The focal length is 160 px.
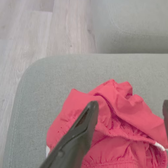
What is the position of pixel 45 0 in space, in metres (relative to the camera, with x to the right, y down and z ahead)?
(-0.284, -0.644, 1.354)

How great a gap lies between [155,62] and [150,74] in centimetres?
6.5

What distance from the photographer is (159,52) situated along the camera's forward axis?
2.145 feet

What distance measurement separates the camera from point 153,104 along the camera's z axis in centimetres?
40.0

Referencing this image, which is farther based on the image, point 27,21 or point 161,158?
point 27,21

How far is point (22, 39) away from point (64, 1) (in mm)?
526

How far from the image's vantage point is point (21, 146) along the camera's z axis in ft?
1.211

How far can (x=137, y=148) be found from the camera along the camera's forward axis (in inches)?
10.09

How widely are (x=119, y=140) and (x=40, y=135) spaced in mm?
183

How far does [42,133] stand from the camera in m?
0.375

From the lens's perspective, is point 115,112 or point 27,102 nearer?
point 115,112

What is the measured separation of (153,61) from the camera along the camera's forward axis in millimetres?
510

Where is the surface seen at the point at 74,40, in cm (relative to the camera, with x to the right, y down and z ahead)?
(-5.9, -27.9, 109.5)

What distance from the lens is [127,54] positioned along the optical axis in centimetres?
52.8

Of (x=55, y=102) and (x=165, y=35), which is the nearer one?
(x=55, y=102)

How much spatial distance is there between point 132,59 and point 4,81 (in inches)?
25.62

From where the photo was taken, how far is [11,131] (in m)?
0.396

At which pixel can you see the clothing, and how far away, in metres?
(122,125), 0.269 metres
